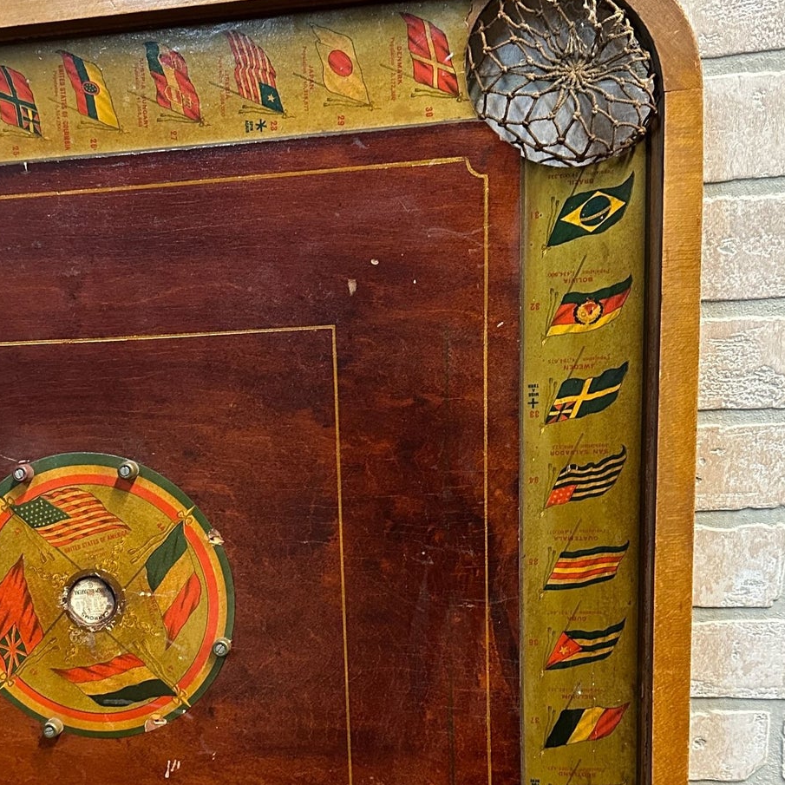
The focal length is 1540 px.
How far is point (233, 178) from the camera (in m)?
0.918
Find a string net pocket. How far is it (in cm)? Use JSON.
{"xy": [561, 73], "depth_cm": 87.9}
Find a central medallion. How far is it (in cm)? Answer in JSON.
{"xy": [94, 594], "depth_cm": 98.9}
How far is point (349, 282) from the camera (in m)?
0.916
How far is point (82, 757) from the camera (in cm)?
101.1
